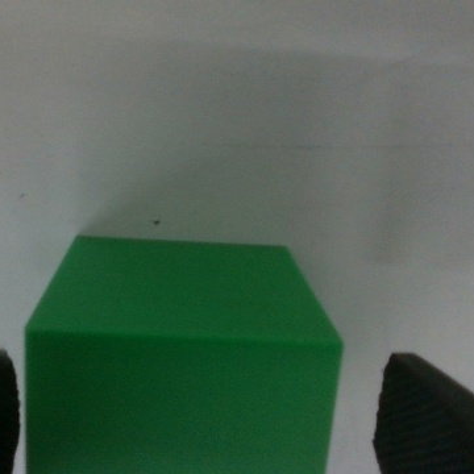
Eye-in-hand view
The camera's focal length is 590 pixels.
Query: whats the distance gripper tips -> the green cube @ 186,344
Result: About 1.9 cm.
